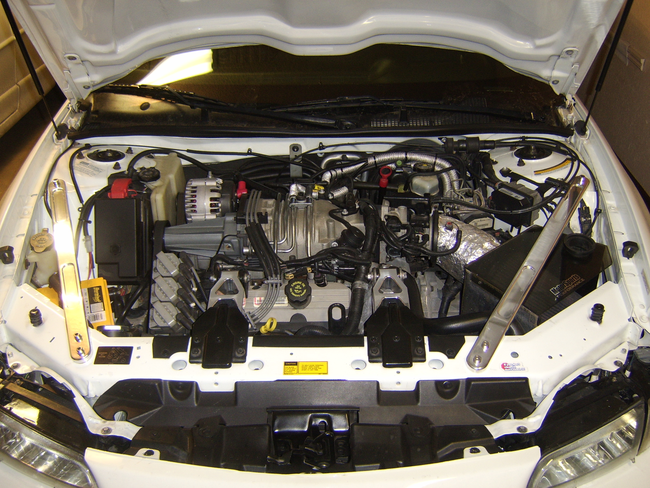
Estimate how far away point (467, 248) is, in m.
1.308
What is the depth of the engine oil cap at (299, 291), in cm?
125.0
